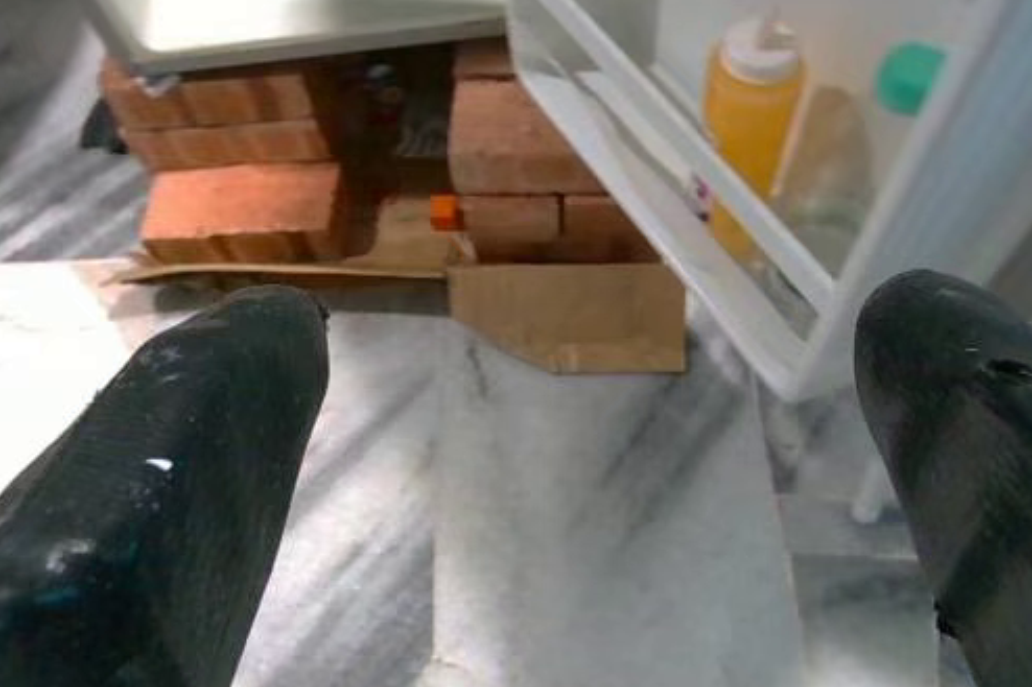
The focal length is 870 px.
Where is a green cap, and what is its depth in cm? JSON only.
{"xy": [905, 74], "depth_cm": 39.4}
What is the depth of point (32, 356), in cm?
90.6
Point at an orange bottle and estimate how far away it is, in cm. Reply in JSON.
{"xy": [757, 101], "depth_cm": 44.1}
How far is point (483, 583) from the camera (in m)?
0.761
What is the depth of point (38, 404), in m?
0.879
